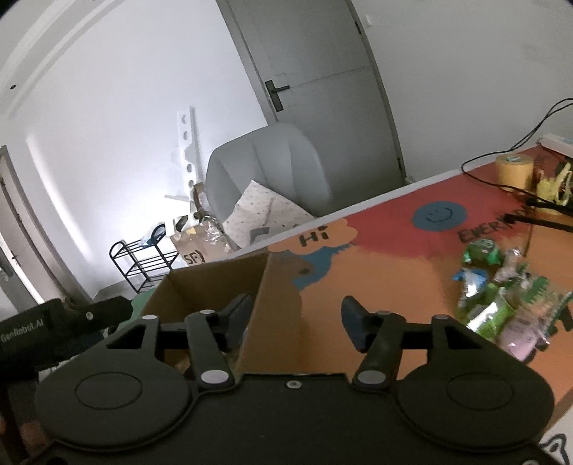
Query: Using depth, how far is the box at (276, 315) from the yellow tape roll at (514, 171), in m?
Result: About 0.444 m apart.
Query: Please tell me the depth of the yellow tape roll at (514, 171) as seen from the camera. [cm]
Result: Its depth is about 33.2 cm.
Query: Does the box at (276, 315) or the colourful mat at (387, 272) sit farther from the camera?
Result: The colourful mat, it's more distant.
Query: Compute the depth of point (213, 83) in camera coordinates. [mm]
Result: Around 1565 mm.
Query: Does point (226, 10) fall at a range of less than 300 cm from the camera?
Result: yes
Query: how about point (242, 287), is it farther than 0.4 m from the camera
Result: no
